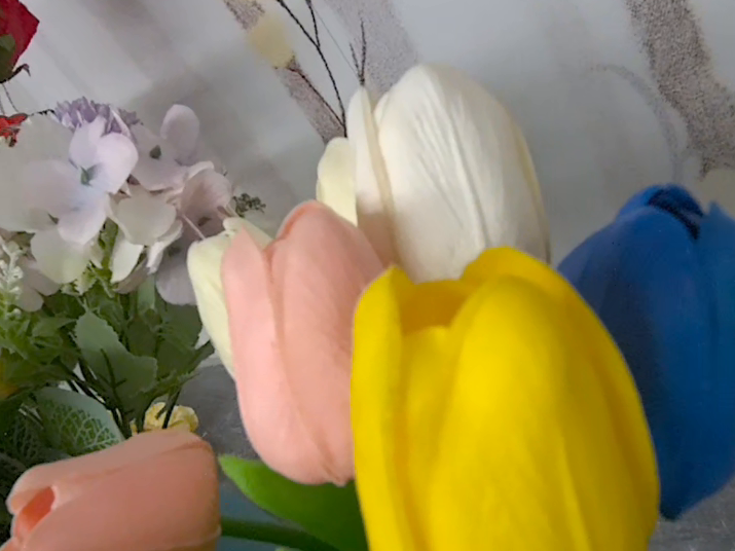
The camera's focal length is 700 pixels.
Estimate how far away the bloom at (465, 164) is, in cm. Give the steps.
True span ~ 3.1 cm
Edges: (354, 187), (528, 152)
Span in pixels = sqrt((528 - 354)**2 + (187 - 152)**2) = 177 px
Depth = focal length * true span / span in pixels = 700 * 3.1 / 177 = 12.3 cm
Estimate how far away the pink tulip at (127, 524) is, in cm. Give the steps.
True span ~ 4.3 cm
Edges: (8, 497), (215, 544)
Span in pixels = sqrt((215 - 8)**2 + (544 - 497)**2) = 212 px
Depth = focal length * true span / span in pixels = 700 * 4.3 / 212 = 14.2 cm
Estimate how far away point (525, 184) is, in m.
0.125
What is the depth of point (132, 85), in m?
0.602
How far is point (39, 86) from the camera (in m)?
0.651
